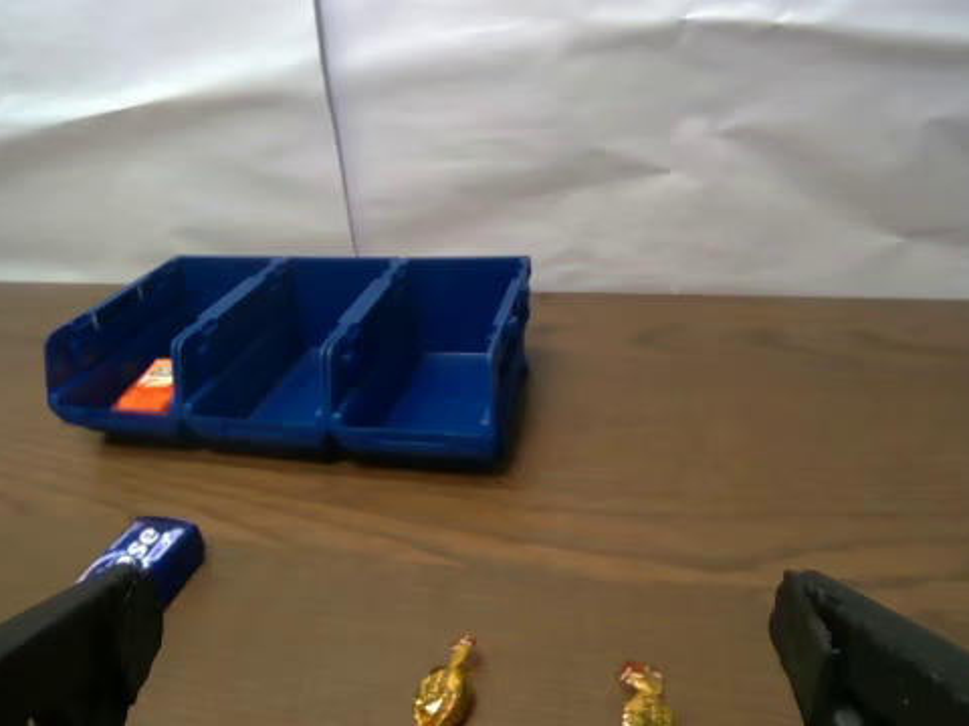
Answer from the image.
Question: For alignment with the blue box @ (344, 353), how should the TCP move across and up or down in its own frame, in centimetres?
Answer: Move 8.0 cm left and 10.1 cm down.

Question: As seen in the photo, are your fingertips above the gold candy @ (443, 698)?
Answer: Yes.

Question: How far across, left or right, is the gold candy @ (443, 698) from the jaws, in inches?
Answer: Should be 0.5 in left.

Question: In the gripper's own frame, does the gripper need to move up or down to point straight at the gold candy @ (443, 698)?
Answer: Move down.

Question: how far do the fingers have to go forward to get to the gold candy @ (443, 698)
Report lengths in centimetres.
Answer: It's 9.1 cm.

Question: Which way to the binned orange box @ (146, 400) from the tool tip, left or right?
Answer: The answer is left.

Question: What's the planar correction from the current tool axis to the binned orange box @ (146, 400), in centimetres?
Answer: Go 22.3 cm left and 15.2 cm down.

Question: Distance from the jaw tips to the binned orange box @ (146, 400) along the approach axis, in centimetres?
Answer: Estimated 29.8 cm.

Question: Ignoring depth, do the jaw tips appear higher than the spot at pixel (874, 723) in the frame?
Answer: Yes.

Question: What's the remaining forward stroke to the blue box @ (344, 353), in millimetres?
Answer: The blue box @ (344, 353): 269 mm.

